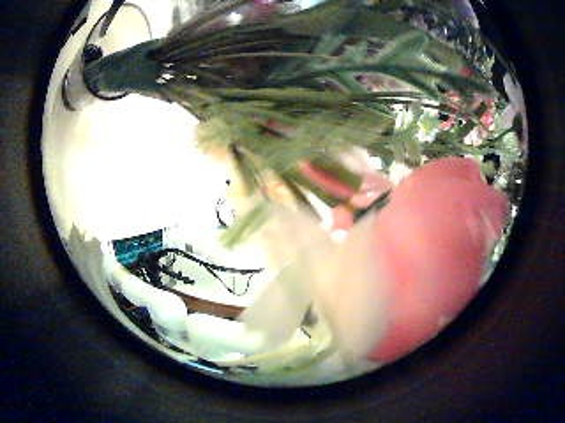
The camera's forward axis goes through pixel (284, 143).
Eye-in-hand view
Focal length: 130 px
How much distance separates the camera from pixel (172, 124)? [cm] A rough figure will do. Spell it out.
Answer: Forty-seven centimetres.
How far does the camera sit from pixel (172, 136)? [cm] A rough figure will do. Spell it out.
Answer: Forty-eight centimetres.
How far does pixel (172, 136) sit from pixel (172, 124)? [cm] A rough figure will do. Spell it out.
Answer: Five centimetres.
